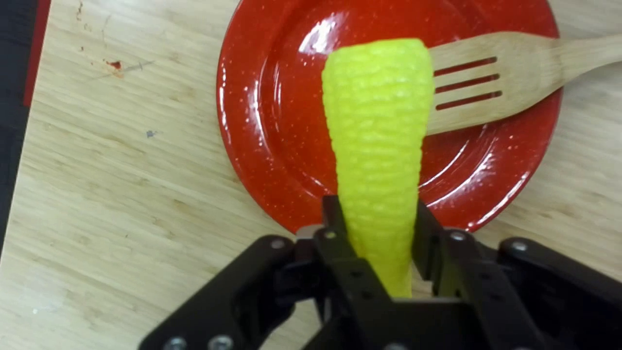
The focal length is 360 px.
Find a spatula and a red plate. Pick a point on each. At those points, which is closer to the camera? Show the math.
Spatula: at (502, 69), depth ≈ 24.5 cm
Red plate: at (482, 159), depth ≈ 27.5 cm
Compare the depths: 24.5 < 27.5
Closer: spatula
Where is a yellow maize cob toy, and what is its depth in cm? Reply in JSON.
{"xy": [379, 73], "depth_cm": 13.1}
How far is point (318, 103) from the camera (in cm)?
29.4
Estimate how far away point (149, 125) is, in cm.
32.3
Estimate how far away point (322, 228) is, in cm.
13.2
